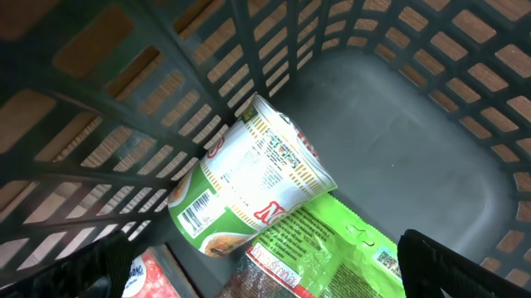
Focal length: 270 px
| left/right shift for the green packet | Right by 1.9 inches |
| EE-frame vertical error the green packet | Down by 4.4 inches |
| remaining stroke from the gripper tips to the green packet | 3.8 inches |
